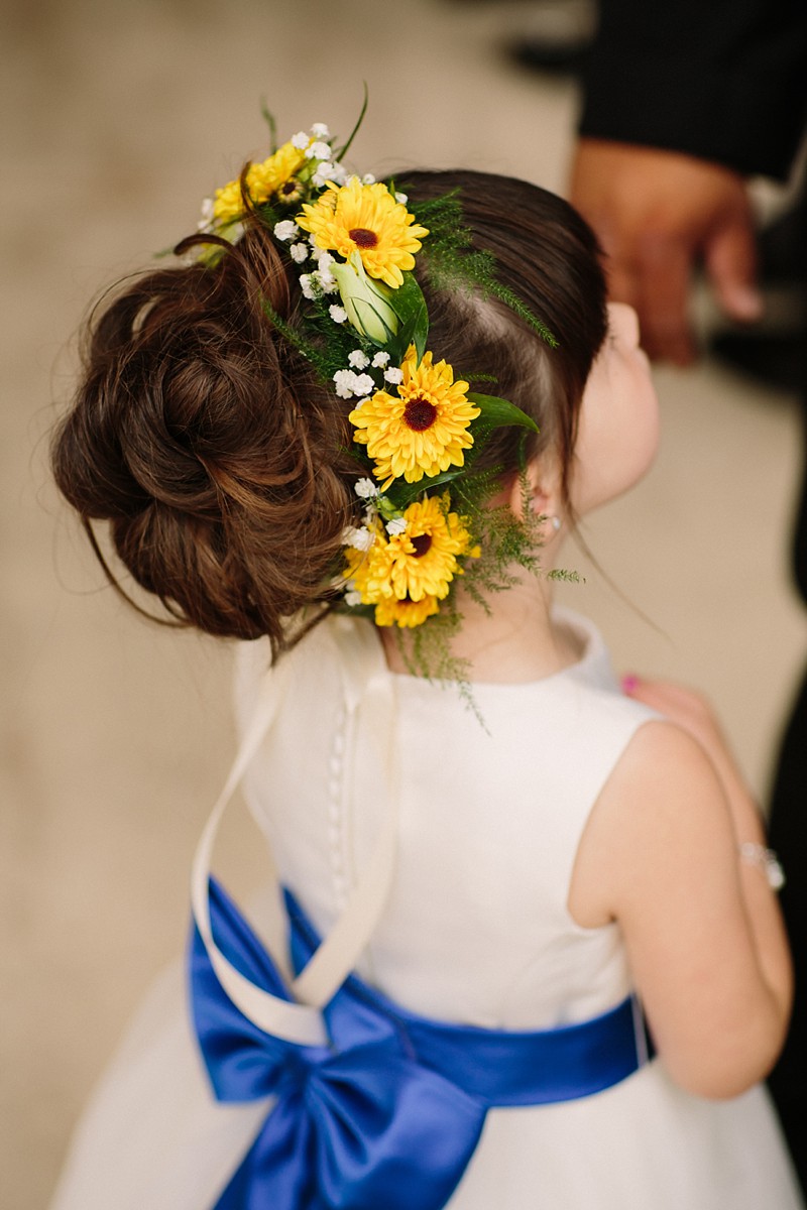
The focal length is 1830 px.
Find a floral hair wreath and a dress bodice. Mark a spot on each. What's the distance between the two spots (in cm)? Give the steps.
Floral hair wreath: at (383, 373), depth ≈ 61.2 cm
Dress bodice: at (448, 825), depth ≈ 68.8 cm
Offset in the image plane ≈ 16.3 cm
Depth offset = 68.8 - 61.2 = 7.6 cm
Distance = √(offset in the image plane² + depth offset²) = √(16.3² + 7.6²) = 18.0 cm
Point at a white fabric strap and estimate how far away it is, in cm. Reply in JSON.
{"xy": [362, 895], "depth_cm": 68.8}
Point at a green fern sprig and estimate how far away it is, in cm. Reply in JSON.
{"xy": [467, 260], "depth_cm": 62.2}
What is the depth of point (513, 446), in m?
0.650
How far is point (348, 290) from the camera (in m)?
0.605
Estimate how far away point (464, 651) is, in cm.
68.7
